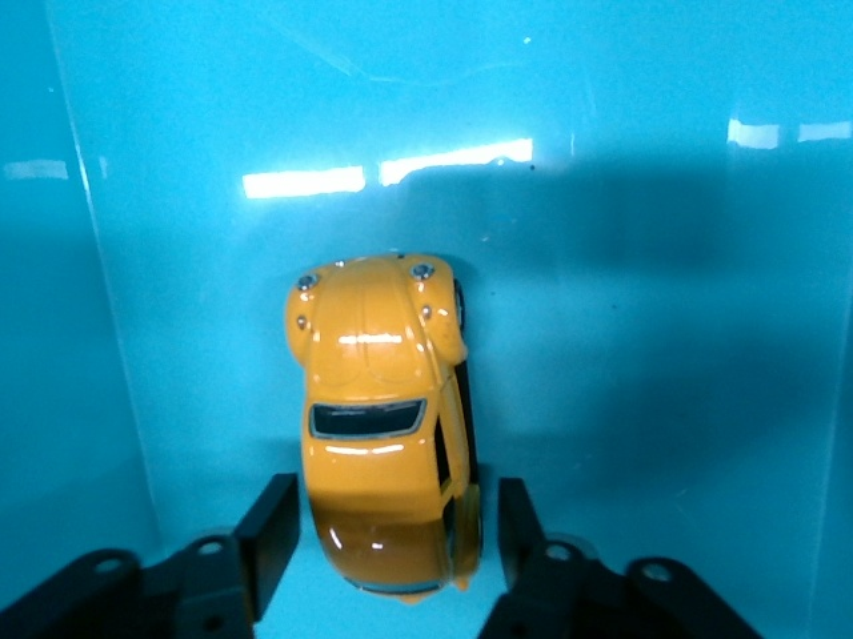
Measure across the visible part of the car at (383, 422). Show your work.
Real span ≈ 9.0 cm
Endpoints: (369, 257), (398, 598)
Span in the image = √((398 − 369)² + (598 − 257)²) = 342 px
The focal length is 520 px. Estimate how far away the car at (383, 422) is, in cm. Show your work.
Depth = focal length × real span / span in the image = 520 × 9.0 / 342 = 13.7 cm
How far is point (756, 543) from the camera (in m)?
0.157
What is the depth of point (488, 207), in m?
0.147
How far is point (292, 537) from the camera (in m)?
0.154
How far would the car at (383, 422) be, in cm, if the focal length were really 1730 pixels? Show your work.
Depth = focal length × real span / span in the image = 1730 × 9.0 / 342 = 45.5 cm
